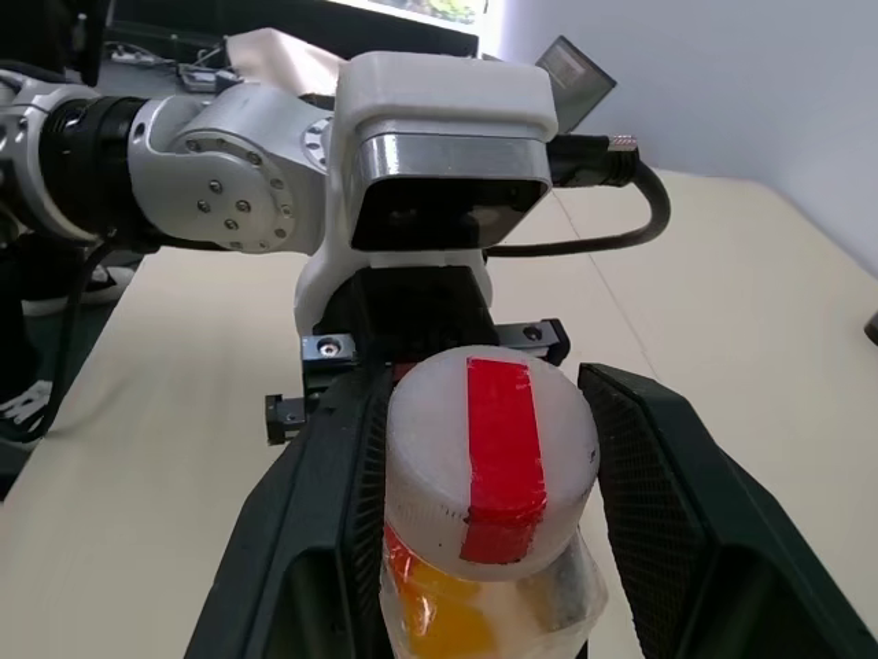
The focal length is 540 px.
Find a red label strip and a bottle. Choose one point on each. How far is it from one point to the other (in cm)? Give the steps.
Red label strip: at (508, 488), depth ~ 8.3 cm
Bottle: at (489, 575), depth ~ 9.1 cm
Gap in the image plane ~ 1.8 cm
Depth gap = 9.1 - 8.3 = 0.8 cm
Total distance = sqrt(gap in the image plane**2 + depth gap**2) = sqrt(1.8**2 + 0.8**2) = 2.0 cm
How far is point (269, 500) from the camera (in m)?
0.064
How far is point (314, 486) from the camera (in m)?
0.064
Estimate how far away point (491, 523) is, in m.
0.082
